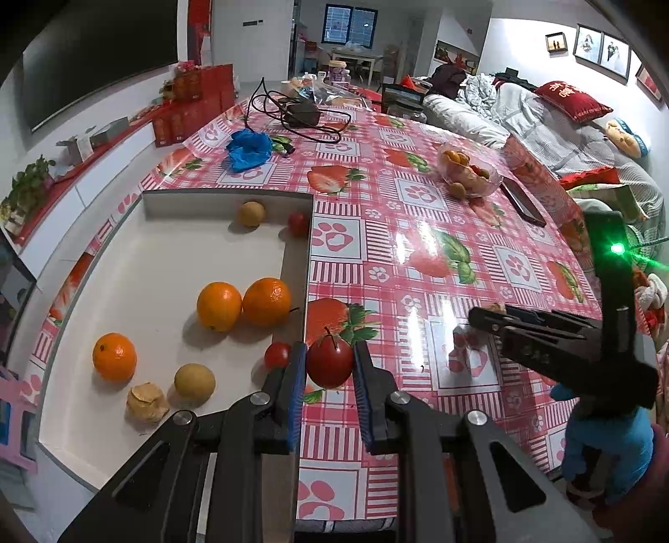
[request] If the tan round fruit located at <193, 379> is dragged toward the small red fruit located at <328, 355>, which side of the tan round fruit located at <193, 379> trails, left or right?
[reply] left
[request] Seen from the camera, does reaching the small red fruit located at <328, 355> from its right put the hand between the tan round fruit located at <193, 379> and the small red fruit located at <328, 355>?
[reply] no
